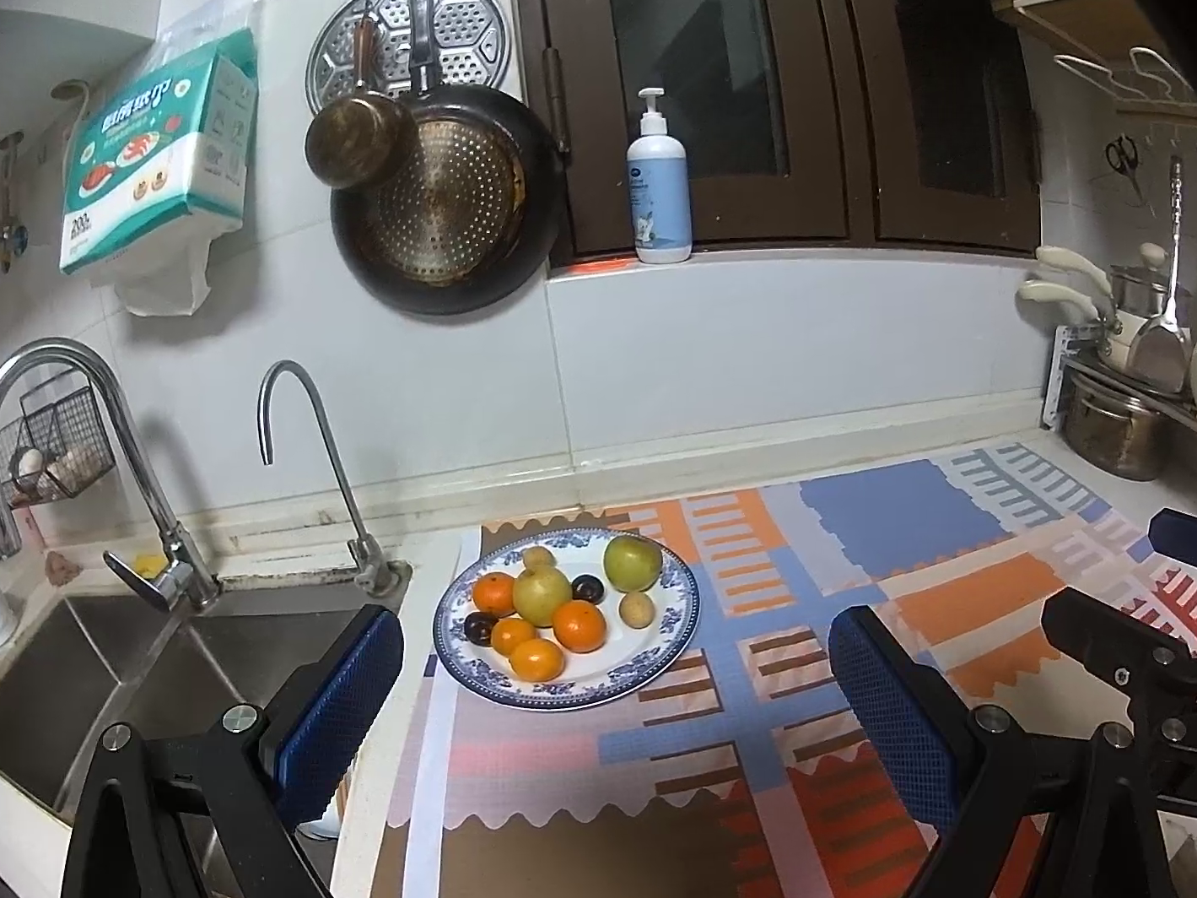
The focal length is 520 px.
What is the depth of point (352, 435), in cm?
52.1
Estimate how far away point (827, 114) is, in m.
0.482
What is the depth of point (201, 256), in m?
0.360
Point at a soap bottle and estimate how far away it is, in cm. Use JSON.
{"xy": [656, 160], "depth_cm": 44.0}
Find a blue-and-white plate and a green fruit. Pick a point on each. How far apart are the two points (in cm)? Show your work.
Blue-and-white plate: pixel (633, 656), depth ≈ 35.9 cm
Green fruit: pixel (633, 560), depth ≈ 41.3 cm
Difference across the image ≈ 6.2 cm
Depth difference = 41.3 − 35.9 = 5.4 cm
Total distance = √(difference across the image² + depth difference²) = √(6.2² + 5.4²) = 8.2 cm
